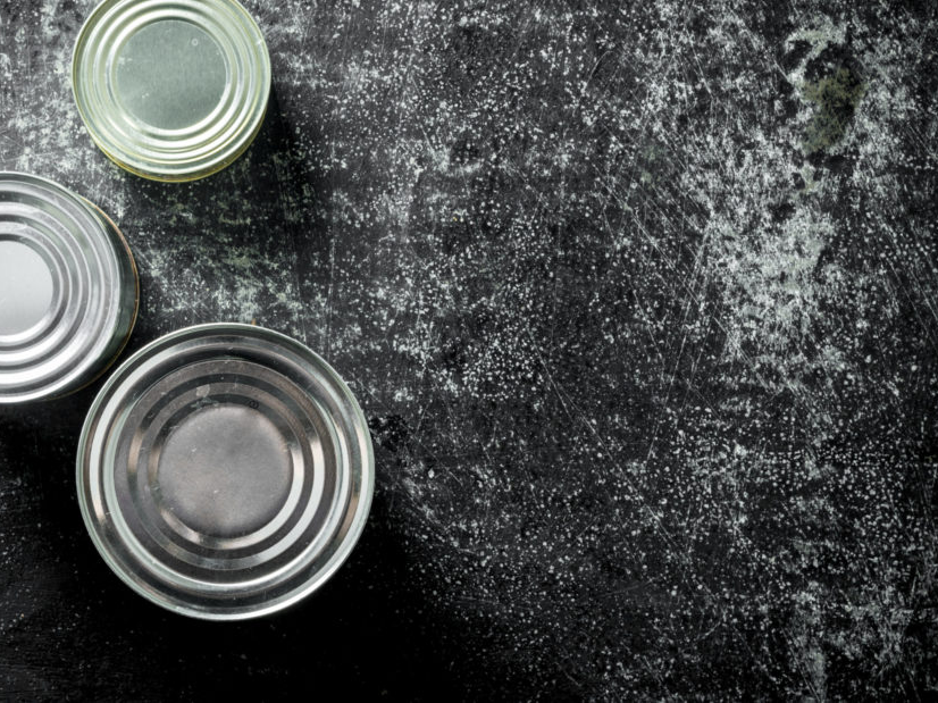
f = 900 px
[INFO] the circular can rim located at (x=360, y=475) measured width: 9.8 centimetres
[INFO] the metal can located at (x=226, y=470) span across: 9.9 centimetres
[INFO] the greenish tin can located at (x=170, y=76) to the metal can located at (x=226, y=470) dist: 13.5 centimetres
